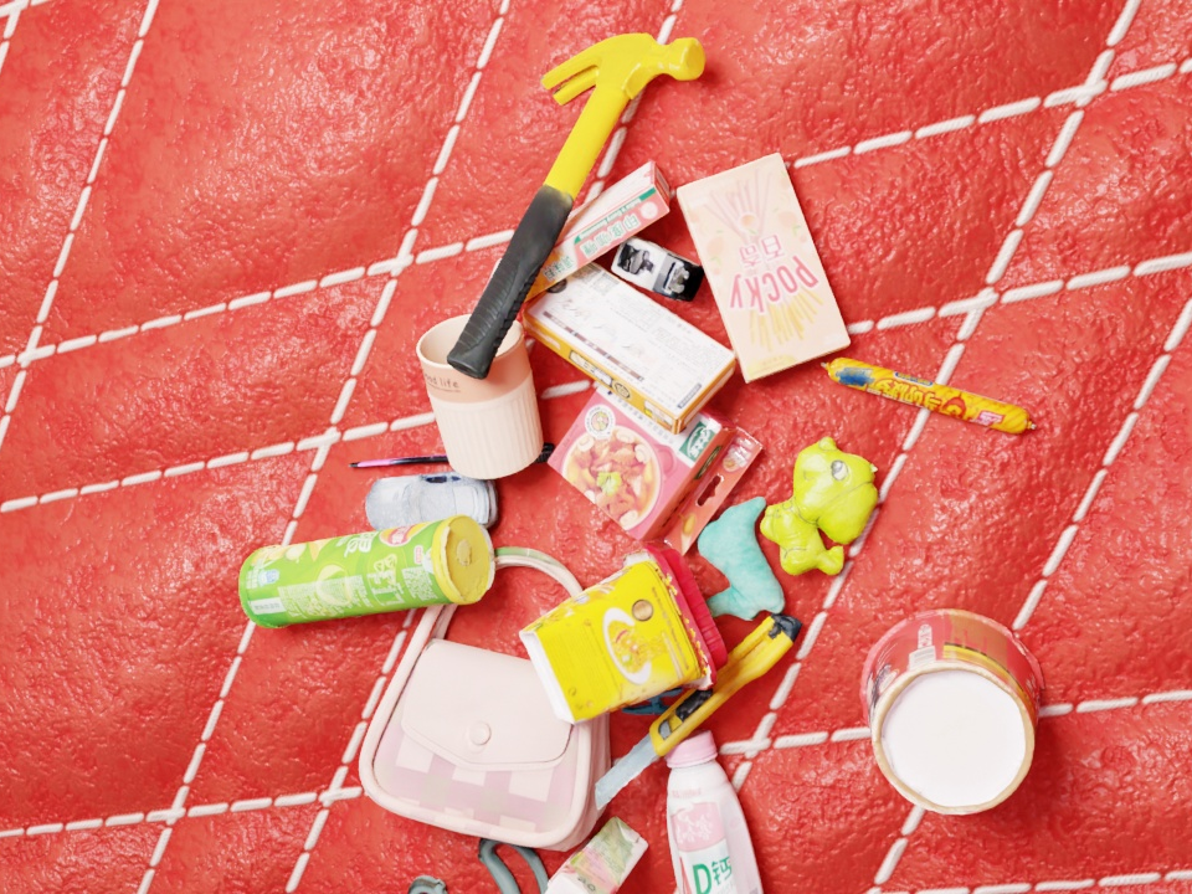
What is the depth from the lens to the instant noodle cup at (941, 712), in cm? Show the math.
Edge pixels: (951, 609), (951, 814)
True span across the view ≈ 14.9 cm
Span in pixels = 814 − 609 = 205 px
Focal length ≈ 1140 px
Depth = focal length × true span ÷ span in pixels = 1140 × 14.9 ÷ 205 = 82.9 cm
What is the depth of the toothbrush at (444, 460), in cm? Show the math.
Edge pixels: (351, 468), (554, 447)
True span across the view ≈ 17.3 cm
Span in pixels = √((554 − 351)² + (468 − 447)²) = 204 px
Depth = focal length × true span ÷ span in pixels = 1140 × 17.3 ÷ 204 = 96.7 cm
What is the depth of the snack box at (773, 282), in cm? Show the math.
Edge pixels: (727, 171), (799, 364)
True span across the view ≈ 15.7 cm
Span in pixels = √((799 − 727)² + (364 − 171)²) = 206 px
Depth = focal length × true span ÷ span in pixels = 1140 × 15.7 ÷ 206 = 86.9 cm
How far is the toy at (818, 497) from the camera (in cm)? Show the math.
Edge pixels: (856, 454), (786, 572)
True span across the view ≈ 10.5 cm
Span in pixels = √((856 − 786)² + (572 − 454)²) = 137 px
Depth = focal length × true span ÷ span in pixels = 1140 × 10.5 ÷ 137 = 87.4 cm
